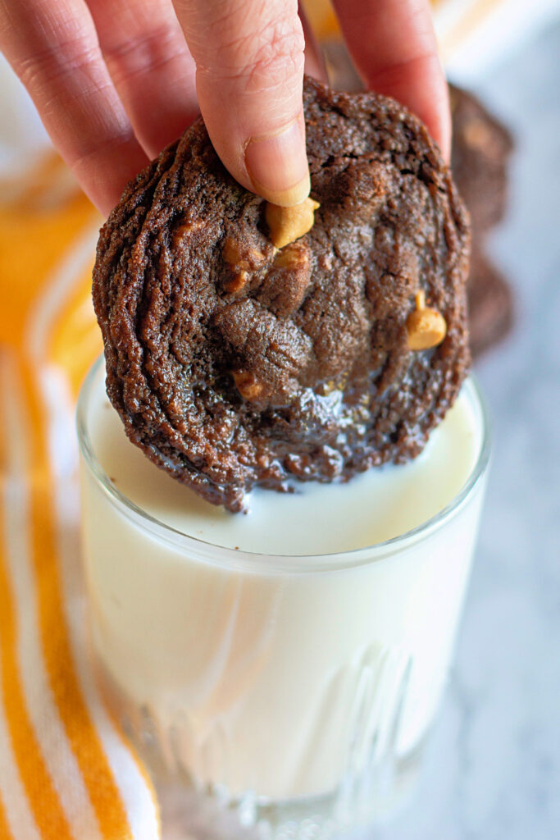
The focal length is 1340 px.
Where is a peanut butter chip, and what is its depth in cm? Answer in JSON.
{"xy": [425, 326], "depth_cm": 25.5}
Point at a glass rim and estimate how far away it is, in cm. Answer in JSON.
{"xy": [271, 559], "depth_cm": 24.1}
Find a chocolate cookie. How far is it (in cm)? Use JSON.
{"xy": [288, 312], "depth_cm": 24.6}
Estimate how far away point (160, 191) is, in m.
0.233
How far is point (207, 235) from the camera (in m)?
0.235
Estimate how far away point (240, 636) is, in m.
0.256
